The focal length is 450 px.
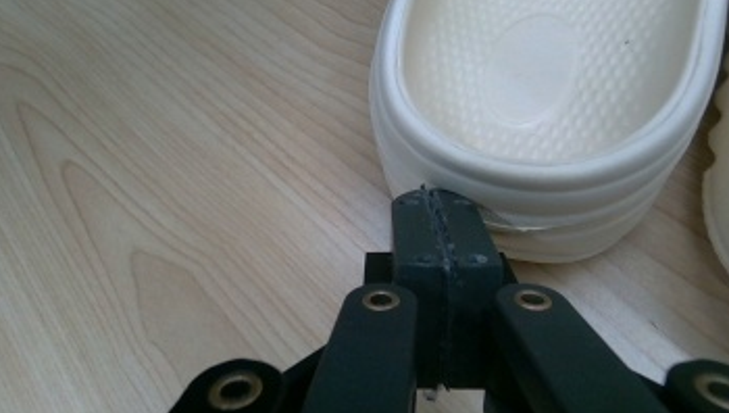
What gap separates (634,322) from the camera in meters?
0.123

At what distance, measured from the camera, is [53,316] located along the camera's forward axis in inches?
6.29

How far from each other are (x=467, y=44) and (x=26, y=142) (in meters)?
0.190

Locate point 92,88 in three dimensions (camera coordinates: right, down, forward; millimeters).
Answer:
(-121, -53, 209)

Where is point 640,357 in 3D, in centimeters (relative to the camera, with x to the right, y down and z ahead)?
(7.5, 4.1, 11.8)

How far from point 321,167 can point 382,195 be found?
2.6 centimetres

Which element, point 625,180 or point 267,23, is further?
point 267,23

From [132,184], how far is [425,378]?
0.478ft

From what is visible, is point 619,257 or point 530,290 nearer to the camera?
point 530,290

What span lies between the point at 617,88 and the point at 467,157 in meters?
0.039

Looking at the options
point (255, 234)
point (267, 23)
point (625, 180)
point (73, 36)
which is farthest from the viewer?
point (73, 36)

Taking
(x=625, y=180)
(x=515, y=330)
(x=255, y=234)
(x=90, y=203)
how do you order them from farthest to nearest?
1. (x=90, y=203)
2. (x=255, y=234)
3. (x=625, y=180)
4. (x=515, y=330)

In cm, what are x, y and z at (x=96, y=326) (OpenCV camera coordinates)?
(-8.8, 4.0, 15.5)

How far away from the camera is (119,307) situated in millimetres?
156

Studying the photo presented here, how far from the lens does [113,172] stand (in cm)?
18.4

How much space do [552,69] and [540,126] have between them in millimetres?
18

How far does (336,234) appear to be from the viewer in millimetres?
153

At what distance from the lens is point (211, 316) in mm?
149

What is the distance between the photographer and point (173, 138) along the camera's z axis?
18.6cm

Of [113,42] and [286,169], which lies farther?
[113,42]

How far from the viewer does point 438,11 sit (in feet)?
0.411

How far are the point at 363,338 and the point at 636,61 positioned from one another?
0.087 metres

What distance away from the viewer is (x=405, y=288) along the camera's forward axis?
0.075m
